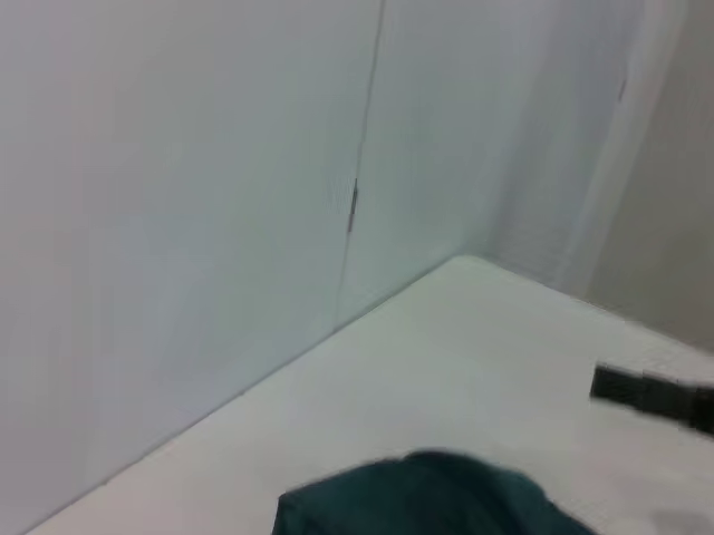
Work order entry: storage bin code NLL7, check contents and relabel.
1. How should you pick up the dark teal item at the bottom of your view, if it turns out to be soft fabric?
Pinch a raised fold gently and lift slowly so it doesn't snag or drag.
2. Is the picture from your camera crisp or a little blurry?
It is a little blurry, with soft edges and little fine detail.
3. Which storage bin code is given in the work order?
NLL7
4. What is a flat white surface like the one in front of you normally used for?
It is normally used for resting or working on things.
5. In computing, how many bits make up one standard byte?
Eight bits
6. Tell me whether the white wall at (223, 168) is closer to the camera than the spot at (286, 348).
Yes.
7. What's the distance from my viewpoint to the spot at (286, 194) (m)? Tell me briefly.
0.467 metres, roughly.
